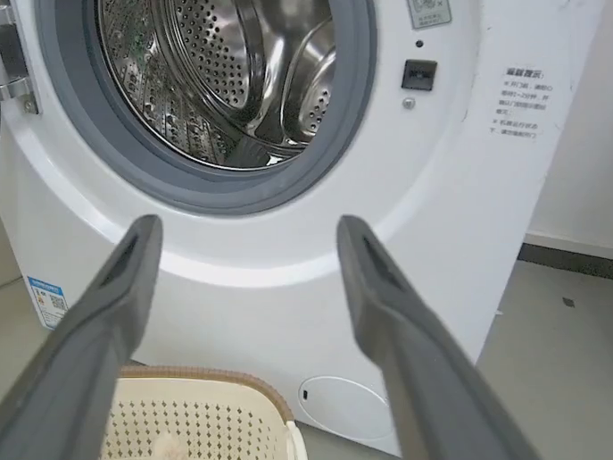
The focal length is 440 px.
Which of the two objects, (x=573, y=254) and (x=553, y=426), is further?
(x=573, y=254)

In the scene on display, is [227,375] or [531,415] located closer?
[227,375]

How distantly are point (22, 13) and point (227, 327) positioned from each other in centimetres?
41.0

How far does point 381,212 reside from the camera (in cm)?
40.6

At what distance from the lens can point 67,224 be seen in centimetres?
51.6

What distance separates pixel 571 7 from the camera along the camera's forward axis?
0.905ft

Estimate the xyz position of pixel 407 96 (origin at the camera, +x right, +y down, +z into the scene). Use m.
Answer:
(0.077, -0.103, 0.348)

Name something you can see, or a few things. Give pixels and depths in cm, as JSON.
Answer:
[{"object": "washer", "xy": [474, 197], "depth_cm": 35.8}]

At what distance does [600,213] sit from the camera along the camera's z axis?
2.776 feet

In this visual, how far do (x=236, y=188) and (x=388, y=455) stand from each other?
15.70 inches

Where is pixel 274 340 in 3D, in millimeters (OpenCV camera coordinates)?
(-38, 127, 515)

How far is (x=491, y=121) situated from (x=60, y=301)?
59.5 centimetres

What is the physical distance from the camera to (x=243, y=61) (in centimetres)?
74.6

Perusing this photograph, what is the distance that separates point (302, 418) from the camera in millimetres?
582

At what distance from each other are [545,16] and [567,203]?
25.87 inches

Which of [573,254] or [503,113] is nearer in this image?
[503,113]

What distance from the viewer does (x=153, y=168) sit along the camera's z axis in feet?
1.572

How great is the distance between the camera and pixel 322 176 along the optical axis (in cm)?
40.6
